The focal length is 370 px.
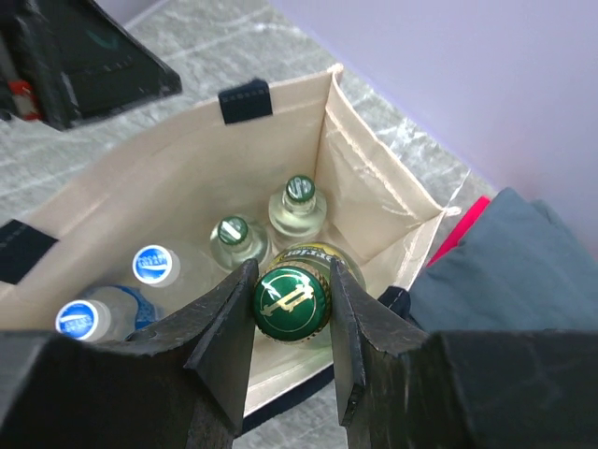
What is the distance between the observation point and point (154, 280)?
0.900ft

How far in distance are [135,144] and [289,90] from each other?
118 mm

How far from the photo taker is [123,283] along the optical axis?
33.1 centimetres

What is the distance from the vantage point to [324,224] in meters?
0.488

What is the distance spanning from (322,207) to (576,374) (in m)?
0.353

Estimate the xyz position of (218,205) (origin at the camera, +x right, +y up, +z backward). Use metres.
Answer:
(-0.092, 0.018, -0.385)

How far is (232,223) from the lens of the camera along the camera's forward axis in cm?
32.8

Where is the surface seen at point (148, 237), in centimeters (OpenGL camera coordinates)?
(-14.1, -1.3, -32.6)

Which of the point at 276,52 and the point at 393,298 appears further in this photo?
the point at 276,52

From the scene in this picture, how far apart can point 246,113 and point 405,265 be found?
0.532 feet

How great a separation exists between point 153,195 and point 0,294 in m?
0.118

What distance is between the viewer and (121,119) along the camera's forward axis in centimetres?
53.5

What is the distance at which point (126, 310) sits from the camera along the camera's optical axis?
0.304m

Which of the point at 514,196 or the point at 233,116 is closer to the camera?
the point at 233,116

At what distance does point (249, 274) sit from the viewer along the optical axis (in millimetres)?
122

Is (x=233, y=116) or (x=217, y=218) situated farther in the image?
(x=217, y=218)

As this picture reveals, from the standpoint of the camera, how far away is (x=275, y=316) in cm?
8.8
